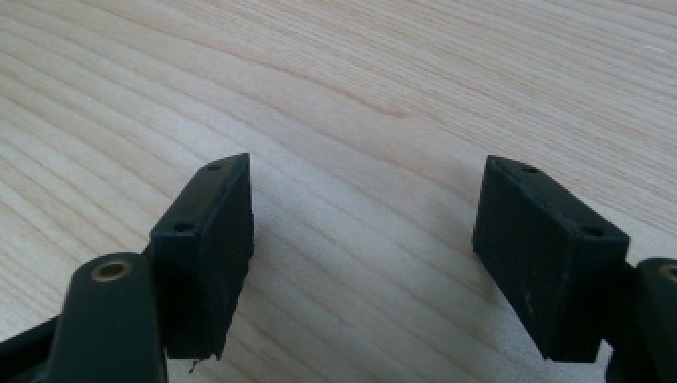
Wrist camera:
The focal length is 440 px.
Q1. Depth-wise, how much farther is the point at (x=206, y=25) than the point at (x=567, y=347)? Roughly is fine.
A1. 7 centimetres

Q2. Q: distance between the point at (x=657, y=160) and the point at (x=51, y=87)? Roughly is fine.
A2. 18 centimetres

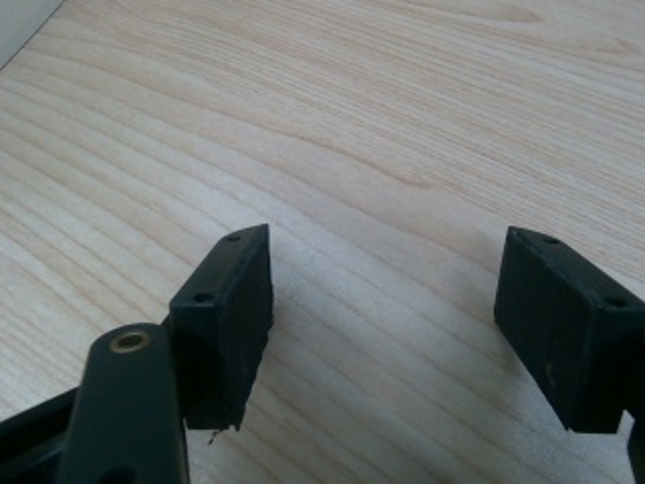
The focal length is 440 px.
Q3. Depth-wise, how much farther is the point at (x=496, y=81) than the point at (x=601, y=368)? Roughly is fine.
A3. 8 centimetres

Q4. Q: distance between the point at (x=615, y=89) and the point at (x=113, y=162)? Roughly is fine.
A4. 16 centimetres

